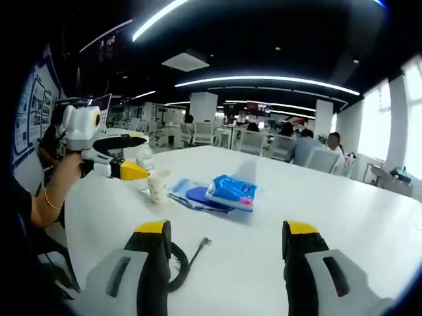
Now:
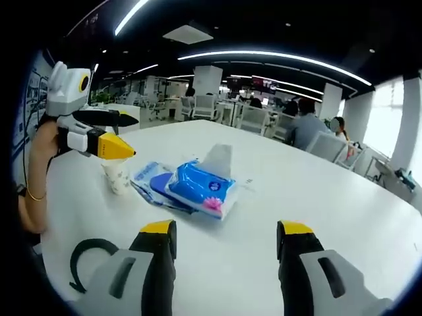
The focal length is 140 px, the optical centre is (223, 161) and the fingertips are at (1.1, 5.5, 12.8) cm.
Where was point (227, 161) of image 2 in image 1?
[254, 172]
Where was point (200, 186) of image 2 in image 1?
[236, 190]
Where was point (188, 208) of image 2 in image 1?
[226, 208]
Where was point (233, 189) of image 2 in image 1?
[256, 192]
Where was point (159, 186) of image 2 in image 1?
[196, 196]
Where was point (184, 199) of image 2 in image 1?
[225, 200]
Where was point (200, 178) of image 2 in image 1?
[235, 184]
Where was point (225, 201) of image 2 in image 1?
[254, 198]
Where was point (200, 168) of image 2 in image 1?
[233, 178]
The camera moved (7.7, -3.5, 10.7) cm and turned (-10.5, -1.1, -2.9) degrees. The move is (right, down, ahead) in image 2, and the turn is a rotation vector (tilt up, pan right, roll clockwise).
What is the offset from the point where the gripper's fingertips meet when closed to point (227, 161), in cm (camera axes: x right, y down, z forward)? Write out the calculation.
Match in image 1: (254, 172)
Lens distortion: small
With the camera's turn undone = (254, 172) rotated by (10.5, 1.1, 2.9) degrees = (257, 148)
Disparity in x = 257 - 227 = 30 px
Pixels from centre = 257 - 223 = 34 px
Depth = (focal length × move right - pixels from centre × move ahead) / disparity = (140 × 7.7 - 34 × 10.7) / 30 = (1078 - 363.8) / 30 = 714.2 / 30 = 23.8 cm
Right of the camera = (x - centre x) × depth / focal length = (227 - 223) × 23.8 / 140 = 0.7 cm
Down from the camera = (y - centre y) × depth / focal length = (161 - 161) × 23.8 / 140 = 0.0 cm
From the fingertips = (right, down, depth) - fingertips = (0.7, 0.0, 23.8) - (1.1, 5.5, 12.8) = (-0.4, -5.5, 11.0) cm
Between the fingers? no
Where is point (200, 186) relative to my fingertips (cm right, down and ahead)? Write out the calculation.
Match in image 1: (236, 190)
Lens distortion: small
With the camera's turn undone = (236, 190) rotated by (10.5, 1.1, 2.9) degrees = (238, 165)
Disparity in x = 238 - 200 = 38 px
Pixels from centre = 238 - 223 = 15 px
Depth = (focal length × move right - pixels from centre × move ahead) / disparity = (140 × 7.7 - 15 × 10.7) / 38 = (1078 - 160.5) / 38 = 917.5 / 38 = 24.1 cm
Right of the camera ≈ -4.0 cm
Down from the camera ≈ 4.5 cm
From the fingertips = (right, down, depth) - fingertips = (-4.0, 4.5, 24.1) - (1.1, 5.5, 12.8) = (-5.1, -1.0, 11.3) cm
Between the fingers? no
